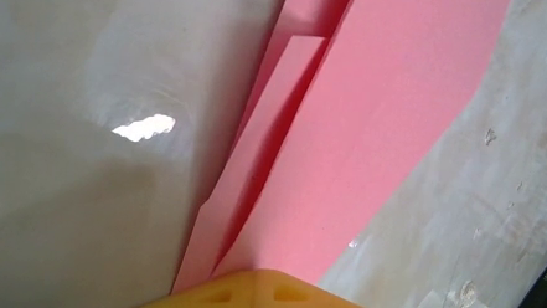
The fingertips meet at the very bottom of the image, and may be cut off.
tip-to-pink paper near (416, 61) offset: Right by 1.5 inches, up by 1.4 inches, forward by 1.4 inches
